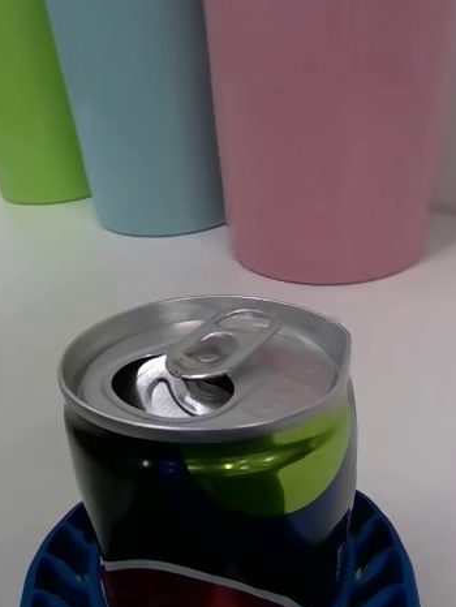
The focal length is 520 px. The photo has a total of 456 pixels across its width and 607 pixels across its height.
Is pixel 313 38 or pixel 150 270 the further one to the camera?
pixel 150 270

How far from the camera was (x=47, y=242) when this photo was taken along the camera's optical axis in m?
0.45

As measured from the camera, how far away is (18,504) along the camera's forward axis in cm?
20.4

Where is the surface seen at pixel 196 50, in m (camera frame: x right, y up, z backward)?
(-0.023, 0.183, -0.376)

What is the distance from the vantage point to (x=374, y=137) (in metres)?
0.30

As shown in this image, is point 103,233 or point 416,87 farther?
point 103,233

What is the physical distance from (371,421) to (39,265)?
0.961ft

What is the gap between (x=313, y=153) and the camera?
1.003 feet

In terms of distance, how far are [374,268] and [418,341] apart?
74 mm

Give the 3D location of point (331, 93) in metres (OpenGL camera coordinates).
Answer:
(0.057, 0.115, -0.287)

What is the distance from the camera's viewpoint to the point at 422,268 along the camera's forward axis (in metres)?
0.36

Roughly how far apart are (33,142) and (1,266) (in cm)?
16.3

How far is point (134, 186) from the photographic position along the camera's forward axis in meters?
0.42

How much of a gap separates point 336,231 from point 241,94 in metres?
0.10

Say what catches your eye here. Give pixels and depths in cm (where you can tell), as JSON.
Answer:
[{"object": "lime green bin", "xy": [7, 70], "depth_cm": 47.8}, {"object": "aluminum can", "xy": [213, 481]}, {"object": "light blue bin", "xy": [129, 70], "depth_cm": 37.6}, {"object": "pink bin", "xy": [334, 89], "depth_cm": 28.6}]

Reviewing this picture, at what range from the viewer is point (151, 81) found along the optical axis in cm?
38.0

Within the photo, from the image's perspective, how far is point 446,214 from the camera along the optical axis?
1.446ft

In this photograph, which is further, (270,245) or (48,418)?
(270,245)
